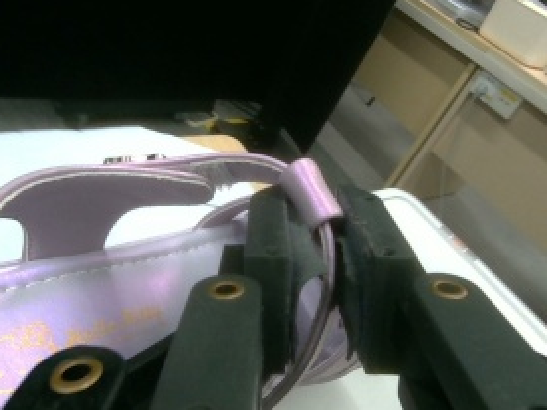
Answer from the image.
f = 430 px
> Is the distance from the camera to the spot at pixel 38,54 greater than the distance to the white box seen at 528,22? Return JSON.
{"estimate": false}
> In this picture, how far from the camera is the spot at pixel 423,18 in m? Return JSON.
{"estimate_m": 1.60}
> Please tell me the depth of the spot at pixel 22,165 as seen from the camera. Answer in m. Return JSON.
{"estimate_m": 0.46}
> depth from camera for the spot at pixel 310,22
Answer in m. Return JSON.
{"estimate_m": 1.40}
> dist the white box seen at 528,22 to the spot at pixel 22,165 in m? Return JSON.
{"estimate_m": 1.52}
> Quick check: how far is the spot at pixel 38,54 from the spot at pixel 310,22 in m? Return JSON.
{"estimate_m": 0.82}
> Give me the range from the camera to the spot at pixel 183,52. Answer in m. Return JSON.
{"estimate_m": 1.33}
